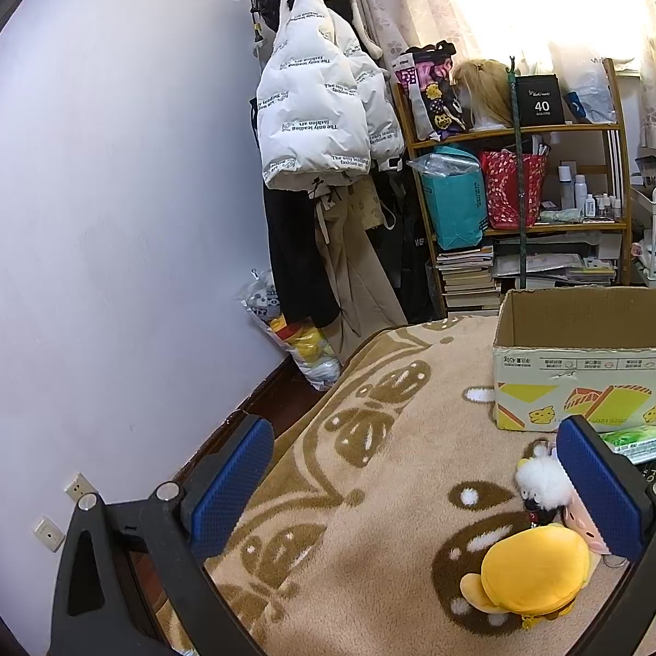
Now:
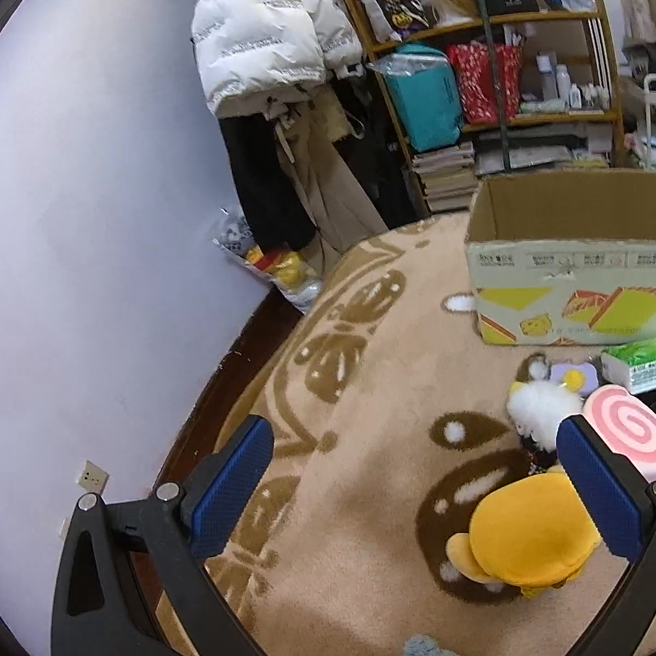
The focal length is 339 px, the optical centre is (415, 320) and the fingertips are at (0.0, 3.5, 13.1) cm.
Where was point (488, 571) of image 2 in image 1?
[495, 602]
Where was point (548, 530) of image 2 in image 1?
[547, 567]
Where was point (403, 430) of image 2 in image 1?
[425, 492]
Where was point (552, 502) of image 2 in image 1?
[551, 545]
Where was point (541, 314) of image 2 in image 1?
[547, 406]
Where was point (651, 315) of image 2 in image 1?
[636, 408]
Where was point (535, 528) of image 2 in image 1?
[536, 565]
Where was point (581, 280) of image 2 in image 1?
[581, 380]
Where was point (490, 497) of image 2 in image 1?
[497, 545]
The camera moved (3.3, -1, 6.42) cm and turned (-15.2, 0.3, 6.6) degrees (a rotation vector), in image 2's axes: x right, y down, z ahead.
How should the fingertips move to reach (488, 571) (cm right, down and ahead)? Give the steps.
Same point in image 1: (495, 602)
Lens distortion: too large to triangulate
Depth ≈ 16.2 cm
Right of the camera ≈ 4.5 cm
Down from the camera ≈ 15.4 cm
Offset = (right, down, depth) - fingertips = (4.5, 15.4, 16.2) - (0.0, 3.5, 13.1) = (4.5, 11.9, 3.1) cm
Between the fingers? no
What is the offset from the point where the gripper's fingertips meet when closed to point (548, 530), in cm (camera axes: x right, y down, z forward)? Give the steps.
Same point in image 1: (547, 567)
Lens distortion: too large to triangulate
Depth ≈ 16.2 cm
Right of the camera ≈ 8.0 cm
Down from the camera ≈ 12.6 cm
Offset = (right, down, depth) - fingertips = (8.0, 12.6, 16.2) - (0.0, 3.5, 13.1) = (8.0, 9.1, 3.1) cm
Between the fingers? no
